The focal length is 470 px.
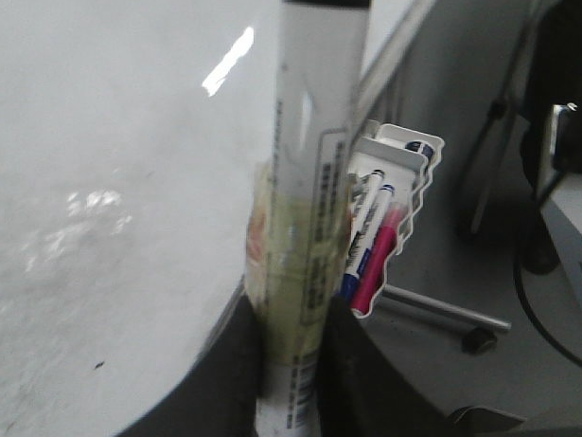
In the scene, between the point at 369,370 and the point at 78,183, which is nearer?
the point at 369,370

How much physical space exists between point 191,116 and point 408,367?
99.7 centimetres

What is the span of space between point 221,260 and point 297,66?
0.18m

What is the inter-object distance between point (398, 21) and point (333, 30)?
13.79 inches

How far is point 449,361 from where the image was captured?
3.614 feet

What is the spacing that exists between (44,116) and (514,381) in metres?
1.13

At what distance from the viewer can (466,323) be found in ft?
3.77

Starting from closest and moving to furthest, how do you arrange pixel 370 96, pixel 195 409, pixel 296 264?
pixel 195 409 → pixel 296 264 → pixel 370 96

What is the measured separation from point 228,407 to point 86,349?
14.9cm

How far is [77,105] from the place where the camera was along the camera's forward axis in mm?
212

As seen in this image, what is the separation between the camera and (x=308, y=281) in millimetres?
99

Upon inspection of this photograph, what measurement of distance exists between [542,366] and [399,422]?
3.921 ft

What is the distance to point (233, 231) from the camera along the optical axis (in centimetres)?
25.1

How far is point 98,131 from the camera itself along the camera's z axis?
21.6 centimetres

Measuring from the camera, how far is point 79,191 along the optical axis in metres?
0.21

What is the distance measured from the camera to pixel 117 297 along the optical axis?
20.8cm

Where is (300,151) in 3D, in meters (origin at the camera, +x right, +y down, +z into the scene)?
(0.002, -0.012, 0.085)

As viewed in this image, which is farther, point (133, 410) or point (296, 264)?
point (133, 410)

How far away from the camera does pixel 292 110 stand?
8.1 centimetres

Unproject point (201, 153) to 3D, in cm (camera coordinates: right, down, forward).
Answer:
(-4.8, -3.5, 24.8)

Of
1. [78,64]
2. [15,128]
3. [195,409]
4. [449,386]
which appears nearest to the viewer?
[195,409]

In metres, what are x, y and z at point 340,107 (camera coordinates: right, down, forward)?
(0.009, -0.019, 0.081)

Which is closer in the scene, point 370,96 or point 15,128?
point 15,128
